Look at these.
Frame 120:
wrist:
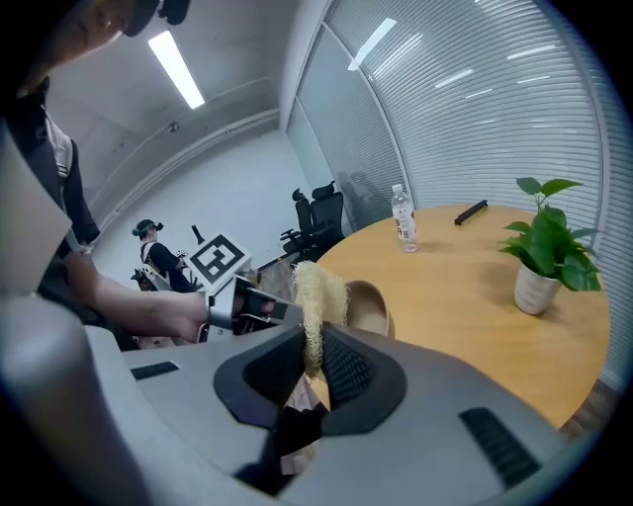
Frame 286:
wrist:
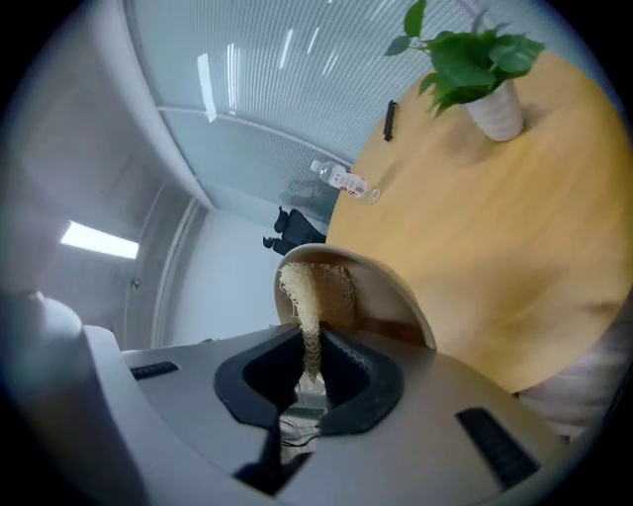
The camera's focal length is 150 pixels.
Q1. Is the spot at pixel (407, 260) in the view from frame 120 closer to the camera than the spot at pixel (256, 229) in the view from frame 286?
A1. Yes.

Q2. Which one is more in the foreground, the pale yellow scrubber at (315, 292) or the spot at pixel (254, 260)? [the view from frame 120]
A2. The pale yellow scrubber at (315, 292).

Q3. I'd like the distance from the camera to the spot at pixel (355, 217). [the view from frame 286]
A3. 0.55 meters.

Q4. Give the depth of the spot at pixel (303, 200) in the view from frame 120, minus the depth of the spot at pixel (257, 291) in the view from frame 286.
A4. -0.58 meters.

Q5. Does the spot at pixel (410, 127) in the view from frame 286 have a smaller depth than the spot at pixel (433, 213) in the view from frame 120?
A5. Yes.

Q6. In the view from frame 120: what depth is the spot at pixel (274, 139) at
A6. 2.75 meters.

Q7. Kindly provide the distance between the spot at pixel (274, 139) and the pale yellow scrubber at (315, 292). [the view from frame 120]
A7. 3.71 meters.

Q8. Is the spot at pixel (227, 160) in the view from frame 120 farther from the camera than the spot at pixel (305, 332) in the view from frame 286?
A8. Yes.

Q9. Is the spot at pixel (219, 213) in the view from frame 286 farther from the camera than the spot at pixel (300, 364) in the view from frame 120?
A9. Yes.

